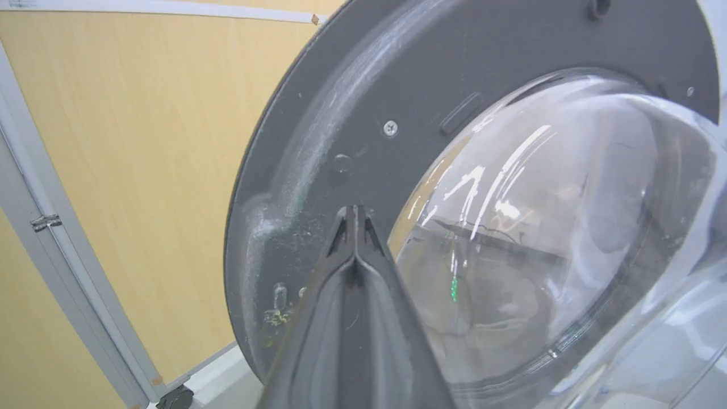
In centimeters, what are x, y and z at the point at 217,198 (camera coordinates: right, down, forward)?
(-30.0, 0.0, 58.2)

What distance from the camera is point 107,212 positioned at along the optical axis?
471 mm

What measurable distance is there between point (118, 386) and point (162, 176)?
44.5 centimetres

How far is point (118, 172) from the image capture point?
46.8 cm

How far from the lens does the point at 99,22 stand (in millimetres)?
401

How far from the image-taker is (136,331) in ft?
1.766

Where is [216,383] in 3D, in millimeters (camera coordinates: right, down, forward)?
(-353, 457, 669)

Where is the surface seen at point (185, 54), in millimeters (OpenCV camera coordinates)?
(-314, -259, 487)

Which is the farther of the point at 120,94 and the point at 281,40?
the point at 281,40

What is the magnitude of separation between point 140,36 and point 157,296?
1.577 feet

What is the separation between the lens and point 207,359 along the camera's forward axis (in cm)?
64.2

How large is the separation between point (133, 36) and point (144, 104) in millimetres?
109

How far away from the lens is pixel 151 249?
52.5 cm

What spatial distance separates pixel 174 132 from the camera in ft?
1.664

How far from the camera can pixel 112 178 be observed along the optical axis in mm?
464

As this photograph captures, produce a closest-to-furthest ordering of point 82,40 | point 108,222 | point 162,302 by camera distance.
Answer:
point 82,40 → point 108,222 → point 162,302

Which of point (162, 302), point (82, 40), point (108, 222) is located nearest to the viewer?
point (82, 40)

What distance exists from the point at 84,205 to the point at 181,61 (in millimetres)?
297

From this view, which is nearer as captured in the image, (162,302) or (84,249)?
(84,249)

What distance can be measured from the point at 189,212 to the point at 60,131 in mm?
234

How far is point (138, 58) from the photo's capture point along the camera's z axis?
446mm

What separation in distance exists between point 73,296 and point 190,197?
0.255 metres

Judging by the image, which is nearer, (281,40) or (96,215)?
(96,215)
